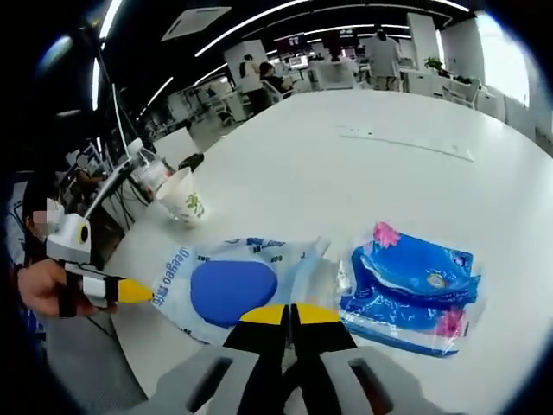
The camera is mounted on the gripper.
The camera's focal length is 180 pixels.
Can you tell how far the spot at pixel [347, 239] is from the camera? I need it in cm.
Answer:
19
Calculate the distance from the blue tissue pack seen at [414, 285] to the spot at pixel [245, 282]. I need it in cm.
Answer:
15
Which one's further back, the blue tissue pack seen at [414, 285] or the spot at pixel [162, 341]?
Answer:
spot at pixel [162, 341]
